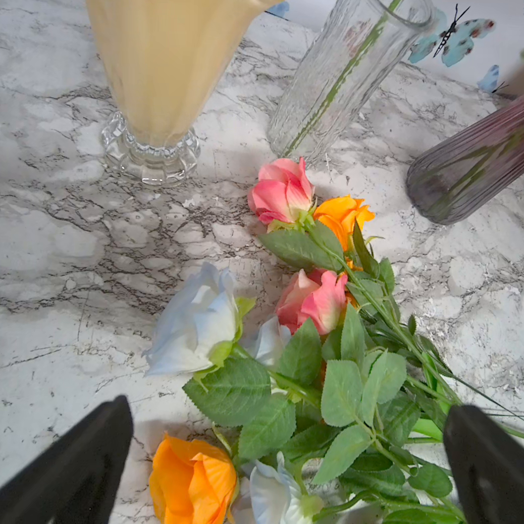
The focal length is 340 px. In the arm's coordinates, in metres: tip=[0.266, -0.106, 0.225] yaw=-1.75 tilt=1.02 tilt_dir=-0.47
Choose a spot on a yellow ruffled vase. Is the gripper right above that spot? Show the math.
Yellow ruffled vase: at (174, 33)
Where the gripper would land: (174, 418)
Error right in the image ≈ -0.051 m
Error up in the image ≈ 0.174 m
Image right, in the arm's axes = (cos(yaw), sin(yaw)) = (cos(-1.75), sin(-1.75)) = (-0.178, -0.984)
Image up, in the arm's axes = (-sin(yaw), cos(yaw)) = (0.984, -0.178)
Move = error right * image right + error up * image up = -0.051 * (-0.178, -0.984) + 0.174 * (0.984, -0.178) = (0.180, 0.019) m
New position = tip + move = (0.266, -0.106) + (0.180, 0.019) = (0.446, -0.087) m
Length of the move = sqrt(0.180^2 + 0.019^2) = 0.181 m
Lined up (within 0.02 m)? 0.181 >= 0.02, so no
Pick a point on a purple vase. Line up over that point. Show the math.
Purple vase: at (515, 134)
Where the gripper would land: (174, 418)
Error right in the image ≈ 0.285 m
Error up in the image ≈ 0.246 m
Image right, in the arm's axes = (cos(yaw), sin(yaw)) = (cos(-1.75), sin(-1.75)) = (-0.178, -0.984)
Image up, in the arm's axes = (-sin(yaw), cos(yaw)) = (0.984, -0.178)
Move = error right * image right + error up * image up = 0.285 * (-0.178, -0.984) + 0.246 * (0.984, -0.178) = (0.191, -0.324) m
New position = tip + move = (0.266, -0.106) + (0.191, -0.324) = (0.457, -0.430) m
Length of the move = sqrt(0.191^2 + (-0.324)^2) = 0.376 m
Lined up before the move (within 0.02 m)? 0.376 >= 0.02, so no
